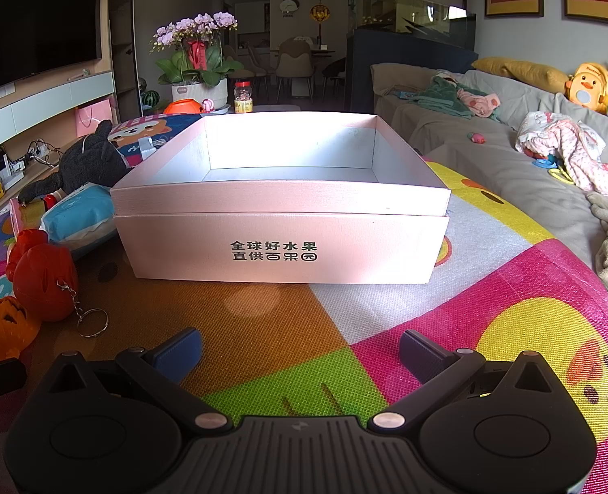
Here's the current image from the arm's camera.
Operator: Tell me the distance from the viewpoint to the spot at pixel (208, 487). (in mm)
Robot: 34 millimetres
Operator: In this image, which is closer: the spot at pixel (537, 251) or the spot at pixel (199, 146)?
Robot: the spot at pixel (537, 251)
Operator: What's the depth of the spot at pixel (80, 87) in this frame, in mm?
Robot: 1530 millimetres
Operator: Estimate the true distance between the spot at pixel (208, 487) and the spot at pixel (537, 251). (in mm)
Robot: 272 millimetres
